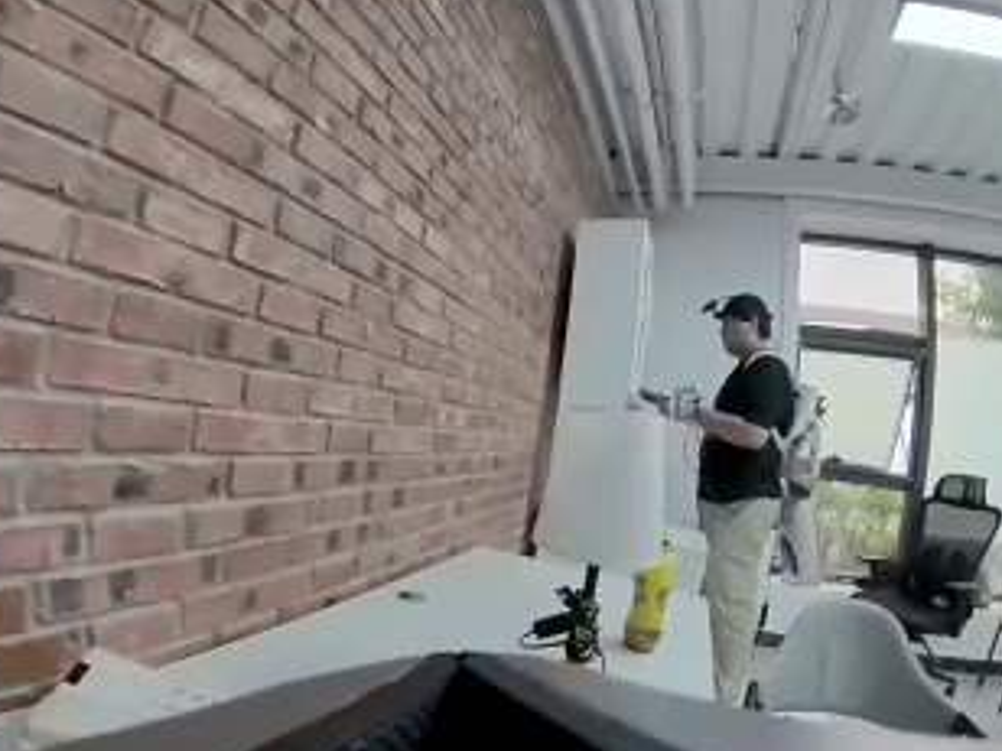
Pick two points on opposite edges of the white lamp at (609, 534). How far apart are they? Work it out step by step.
Physical size ≈ 14.9 cm
Edges: (535, 534), (662, 534)
Size in pixels = 662 - 535 = 127 px
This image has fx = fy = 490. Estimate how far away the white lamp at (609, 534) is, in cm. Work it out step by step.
Distance = focal length · physical size / size in pixels = 490 · 14.9 / 127 = 57.5 cm
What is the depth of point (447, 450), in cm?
117.6
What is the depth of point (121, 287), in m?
0.430
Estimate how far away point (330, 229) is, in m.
0.702
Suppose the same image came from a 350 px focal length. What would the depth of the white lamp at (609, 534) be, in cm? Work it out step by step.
Distance = focal length · physical size / size in pixels = 350 · 14.9 / 127 = 41.1 cm
